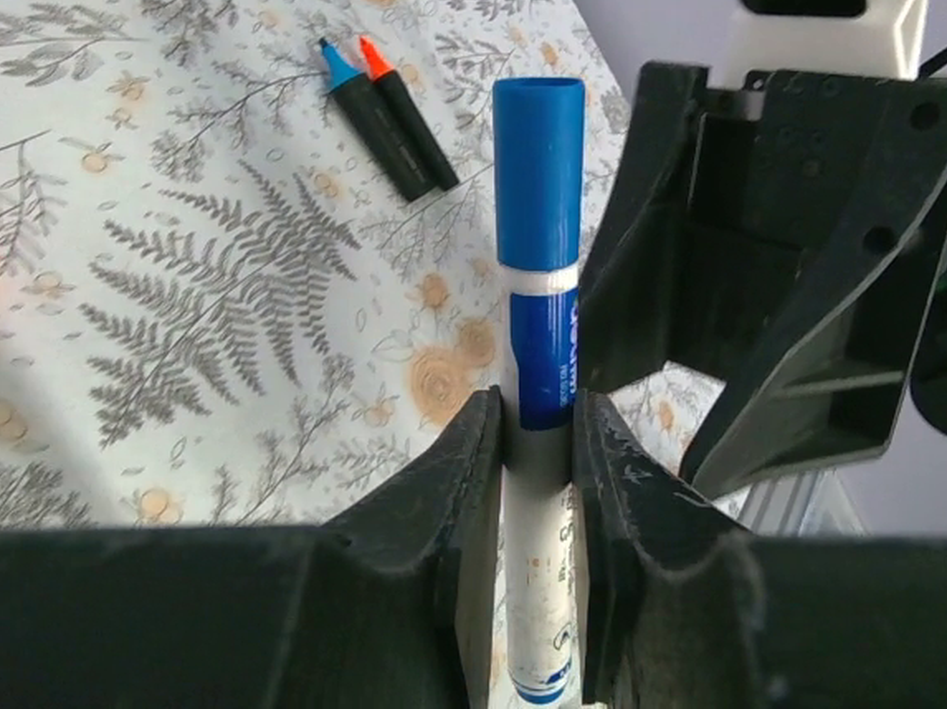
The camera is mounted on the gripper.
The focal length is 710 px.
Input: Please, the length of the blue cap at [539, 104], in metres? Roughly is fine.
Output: 0.03 m.
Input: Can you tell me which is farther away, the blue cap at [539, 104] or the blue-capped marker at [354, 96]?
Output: The blue-capped marker.
